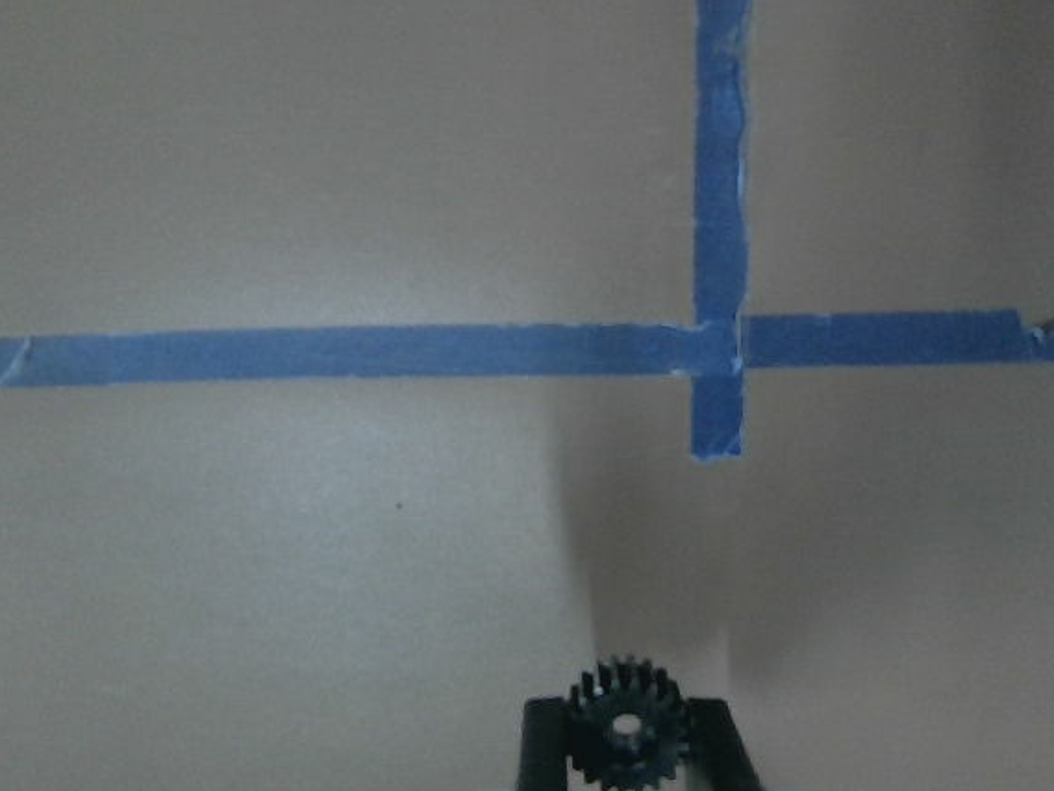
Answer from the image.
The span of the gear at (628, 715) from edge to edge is 0.8 in.
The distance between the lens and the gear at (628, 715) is 5.9 in.
